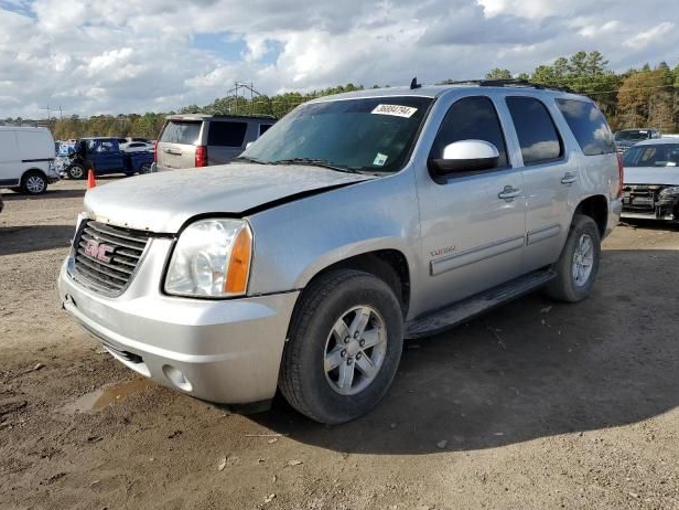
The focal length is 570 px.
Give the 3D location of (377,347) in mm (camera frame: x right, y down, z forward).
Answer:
(220, 534, 3299)

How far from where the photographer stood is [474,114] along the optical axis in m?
4.07

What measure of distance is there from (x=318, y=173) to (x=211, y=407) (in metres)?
1.55

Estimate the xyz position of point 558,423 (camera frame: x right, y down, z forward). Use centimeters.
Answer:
(124, 95, 322)

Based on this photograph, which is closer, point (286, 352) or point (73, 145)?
point (286, 352)

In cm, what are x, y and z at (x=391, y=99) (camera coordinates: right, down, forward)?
(37, -109, 400)

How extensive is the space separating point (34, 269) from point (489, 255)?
221 inches

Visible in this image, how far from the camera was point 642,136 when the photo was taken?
24526 mm

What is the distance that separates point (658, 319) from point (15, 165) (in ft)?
57.3

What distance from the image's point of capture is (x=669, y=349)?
168 inches

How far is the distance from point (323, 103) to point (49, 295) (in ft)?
11.5

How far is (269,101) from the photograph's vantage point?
6074 cm

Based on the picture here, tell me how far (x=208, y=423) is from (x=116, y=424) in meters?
0.52

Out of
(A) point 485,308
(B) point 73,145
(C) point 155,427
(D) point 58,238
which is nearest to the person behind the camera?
(C) point 155,427

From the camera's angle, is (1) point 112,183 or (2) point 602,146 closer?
(1) point 112,183

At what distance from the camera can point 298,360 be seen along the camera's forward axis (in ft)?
9.25

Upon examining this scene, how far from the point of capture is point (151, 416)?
3310 mm

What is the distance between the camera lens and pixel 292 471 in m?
2.80

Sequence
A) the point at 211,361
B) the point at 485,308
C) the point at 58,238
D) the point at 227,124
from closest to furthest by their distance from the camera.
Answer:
the point at 211,361 < the point at 485,308 < the point at 58,238 < the point at 227,124

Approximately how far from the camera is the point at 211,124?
35.8 feet

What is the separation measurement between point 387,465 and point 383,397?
664mm

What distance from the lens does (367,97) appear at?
4153 mm

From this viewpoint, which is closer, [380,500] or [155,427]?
[380,500]
